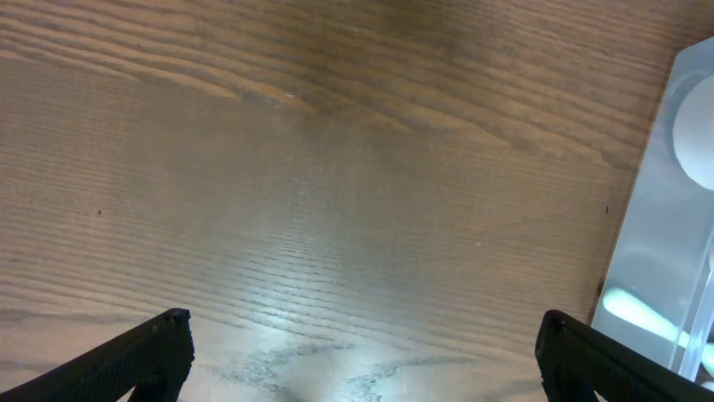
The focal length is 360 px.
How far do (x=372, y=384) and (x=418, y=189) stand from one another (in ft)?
0.556

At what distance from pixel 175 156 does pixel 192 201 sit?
37 mm

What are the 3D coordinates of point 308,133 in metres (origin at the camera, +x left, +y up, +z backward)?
(0.040, 0.054, -0.286)

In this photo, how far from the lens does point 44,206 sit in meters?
0.275

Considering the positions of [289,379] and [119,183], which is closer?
[119,183]

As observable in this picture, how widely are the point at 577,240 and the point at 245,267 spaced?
0.279 meters

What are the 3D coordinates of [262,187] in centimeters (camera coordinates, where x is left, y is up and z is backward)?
(7.6, 1.2, -28.6)

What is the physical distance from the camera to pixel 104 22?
0.269 metres

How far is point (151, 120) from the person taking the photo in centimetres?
27.6

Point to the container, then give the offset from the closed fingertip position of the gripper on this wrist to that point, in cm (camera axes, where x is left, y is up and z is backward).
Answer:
(668, 190), offset (-26.9, 4.3, -21.5)

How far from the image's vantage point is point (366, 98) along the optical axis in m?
0.287

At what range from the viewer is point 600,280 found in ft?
1.028

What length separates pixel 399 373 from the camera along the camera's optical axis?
1.005 feet

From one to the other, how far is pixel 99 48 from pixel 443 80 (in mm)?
264

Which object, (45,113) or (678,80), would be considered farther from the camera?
(678,80)

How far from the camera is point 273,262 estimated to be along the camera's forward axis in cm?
29.1

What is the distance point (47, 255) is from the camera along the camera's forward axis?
10.96 inches
